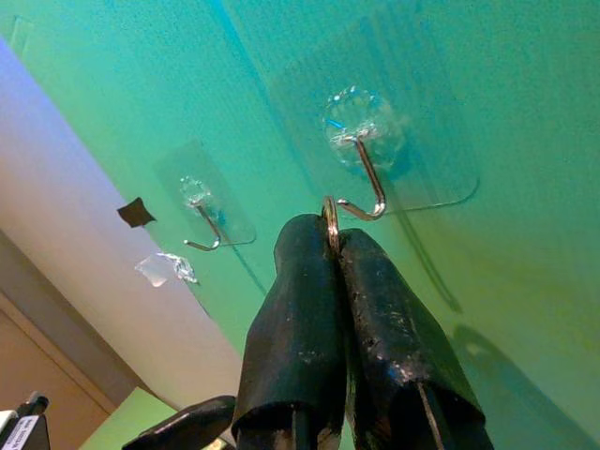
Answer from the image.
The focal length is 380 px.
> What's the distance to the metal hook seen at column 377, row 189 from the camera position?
From the lens, the metal hook seen at column 377, row 189 is about 12.4 cm away.
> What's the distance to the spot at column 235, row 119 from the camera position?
From the lens, the spot at column 235, row 119 is about 14.9 cm away.
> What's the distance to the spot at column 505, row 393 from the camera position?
From the lens, the spot at column 505, row 393 is about 15.1 cm away.
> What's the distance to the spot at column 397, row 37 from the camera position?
From the lens, the spot at column 397, row 37 is about 9.6 cm away.
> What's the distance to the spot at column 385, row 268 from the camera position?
From the lens, the spot at column 385, row 268 is about 7.8 cm away.
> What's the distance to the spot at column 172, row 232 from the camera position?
From the lens, the spot at column 172, row 232 is about 24.6 cm away.
